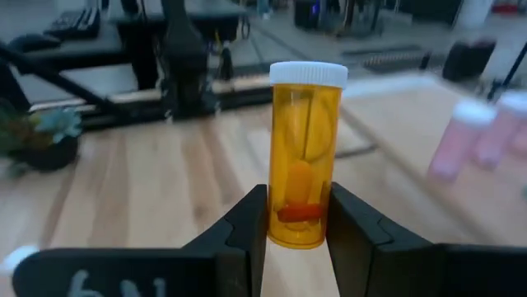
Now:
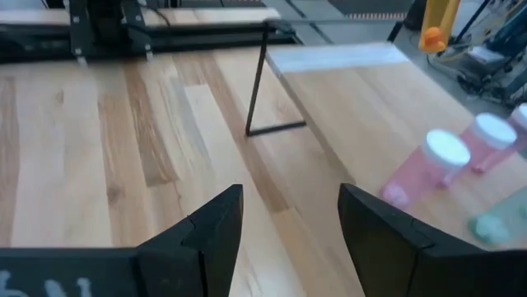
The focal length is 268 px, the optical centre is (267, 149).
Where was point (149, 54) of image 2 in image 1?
[217, 111]
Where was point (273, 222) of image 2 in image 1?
hidden
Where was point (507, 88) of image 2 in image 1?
out of view
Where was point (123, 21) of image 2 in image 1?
[199, 89]
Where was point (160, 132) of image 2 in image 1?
[230, 166]
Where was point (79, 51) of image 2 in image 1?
[168, 113]
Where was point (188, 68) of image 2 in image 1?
[248, 119]
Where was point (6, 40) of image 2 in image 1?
[122, 110]
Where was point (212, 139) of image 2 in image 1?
hidden
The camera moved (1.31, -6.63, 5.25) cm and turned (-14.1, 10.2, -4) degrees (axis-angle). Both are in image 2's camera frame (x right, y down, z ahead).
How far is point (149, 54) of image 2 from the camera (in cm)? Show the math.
Same point in image 1: (217, 111)
Lens distortion: small
With the camera's turn undone = (217, 111) rotated by (14.1, -10.2, 4) degrees = (165, 30)
Disparity in y = 30 − 54 = -24 px
Pixels from centre = 30 − 149 = -119 px
Depth = (focal length × move down − pixels from centre × move ahead) / disparity = (268 × (-6.63) − (-119) × 5.25) / (-24) = (-1776.84 − (-624.75)) / (-24) = -1152.09 / (-24) = 48.0 cm
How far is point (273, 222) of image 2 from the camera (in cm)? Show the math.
Same point in image 1: hidden, so can't triangulate
Estimated depth ≈ 33.2 cm
